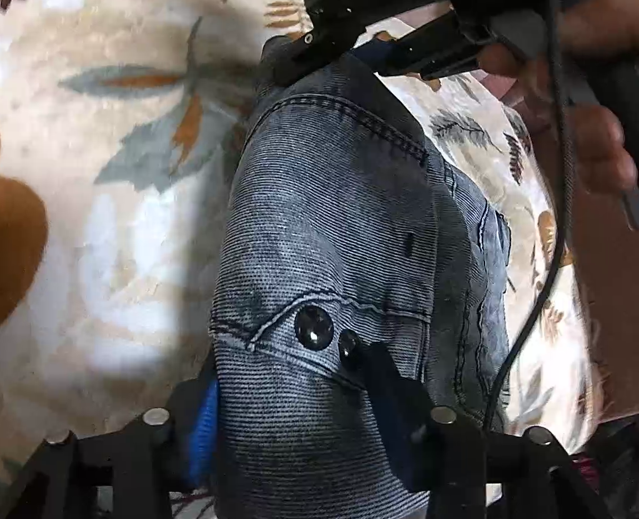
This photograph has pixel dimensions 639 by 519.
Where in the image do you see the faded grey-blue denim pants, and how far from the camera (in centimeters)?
[342, 283], 12.0 centimeters

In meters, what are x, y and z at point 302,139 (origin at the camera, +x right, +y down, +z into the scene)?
(-0.006, -0.049, 0.132)

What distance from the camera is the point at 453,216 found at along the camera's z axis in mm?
171

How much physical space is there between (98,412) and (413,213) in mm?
154

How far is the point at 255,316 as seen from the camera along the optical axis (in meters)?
0.102

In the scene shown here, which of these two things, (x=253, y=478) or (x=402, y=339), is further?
(x=402, y=339)

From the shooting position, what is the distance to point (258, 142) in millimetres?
128

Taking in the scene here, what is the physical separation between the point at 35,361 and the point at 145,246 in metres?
0.065

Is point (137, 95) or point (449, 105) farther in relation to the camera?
point (449, 105)

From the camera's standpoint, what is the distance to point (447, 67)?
161mm

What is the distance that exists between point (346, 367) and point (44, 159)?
0.492 feet

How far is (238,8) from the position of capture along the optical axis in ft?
0.758

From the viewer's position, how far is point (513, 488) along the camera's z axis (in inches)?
2.20

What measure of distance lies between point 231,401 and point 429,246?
0.109 m

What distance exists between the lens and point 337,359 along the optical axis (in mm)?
108

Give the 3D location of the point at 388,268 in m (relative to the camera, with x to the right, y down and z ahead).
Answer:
(0.027, 0.004, 0.133)

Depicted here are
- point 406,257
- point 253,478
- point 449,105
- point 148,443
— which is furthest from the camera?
point 449,105

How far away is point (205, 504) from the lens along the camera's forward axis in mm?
105
